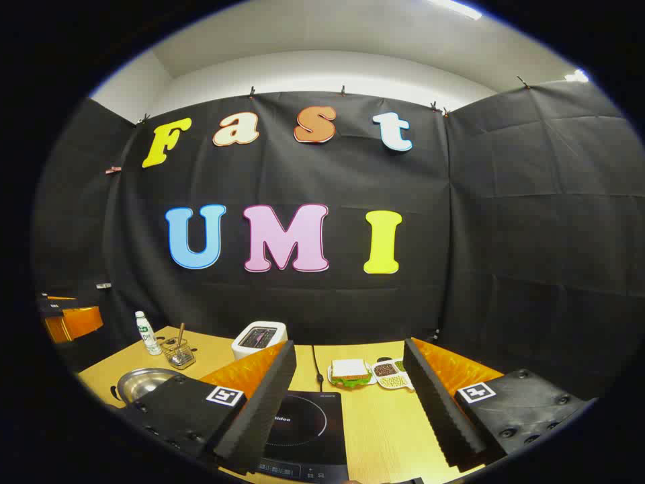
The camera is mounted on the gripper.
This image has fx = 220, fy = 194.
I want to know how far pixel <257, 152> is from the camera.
The distance from the camera to pixel <257, 152> is 0.903 m.

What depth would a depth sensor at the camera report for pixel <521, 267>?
Looking through the camera, pixel <521, 267> is about 0.520 m away.

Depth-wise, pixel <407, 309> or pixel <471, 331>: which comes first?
Of pixel <407, 309> and pixel <471, 331>, the one in front from the camera's view is pixel <471, 331>.

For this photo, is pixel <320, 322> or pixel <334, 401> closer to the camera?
In this photo, of pixel <320, 322> and pixel <334, 401>, the one closer to the camera is pixel <334, 401>.

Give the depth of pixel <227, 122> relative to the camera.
In this image, the depth of pixel <227, 122> is roughly 0.891 m.

